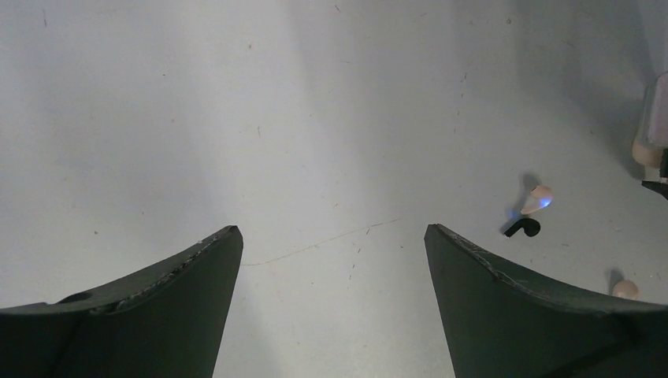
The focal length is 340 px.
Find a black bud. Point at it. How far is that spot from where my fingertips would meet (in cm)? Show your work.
Where the fingertips would meet: pixel (332, 233), depth ≈ 14.9 cm
Black bud: pixel (532, 226), depth ≈ 30.7 cm
Forward = object depth - fingertip depth = 30.7 - 14.9 = 15.8 cm
Right of the fingertips ≈ 18.0 cm
Down from the fingertips ≈ 1.5 cm
Total distance = √(forward² + right² + down²) = √(15.8² + 18.0² + 1.5²) = 24.0 cm
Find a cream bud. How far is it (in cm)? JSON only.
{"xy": [538, 198], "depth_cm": 30.4}
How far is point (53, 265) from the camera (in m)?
0.282
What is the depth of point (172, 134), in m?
0.274
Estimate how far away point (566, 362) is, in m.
0.060
